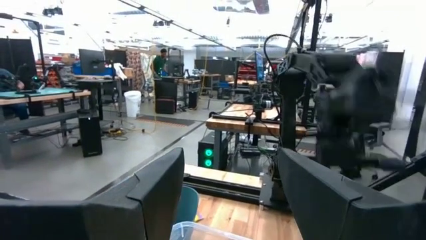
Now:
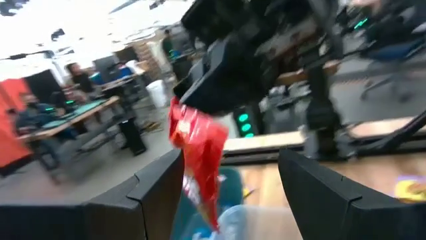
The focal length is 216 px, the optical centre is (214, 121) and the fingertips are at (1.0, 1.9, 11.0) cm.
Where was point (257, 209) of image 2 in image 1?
[206, 228]
